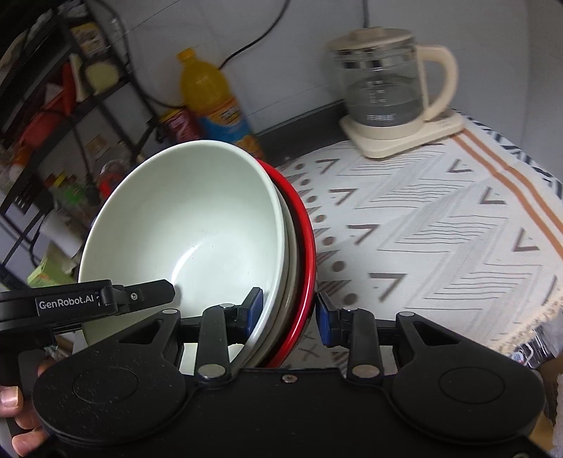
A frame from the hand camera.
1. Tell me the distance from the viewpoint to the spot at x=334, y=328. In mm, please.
Roughly 92mm
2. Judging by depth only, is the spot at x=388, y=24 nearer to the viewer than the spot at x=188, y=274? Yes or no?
No
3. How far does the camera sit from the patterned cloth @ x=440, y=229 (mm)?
Roughly 300mm
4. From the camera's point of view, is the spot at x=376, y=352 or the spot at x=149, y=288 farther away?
The spot at x=149, y=288
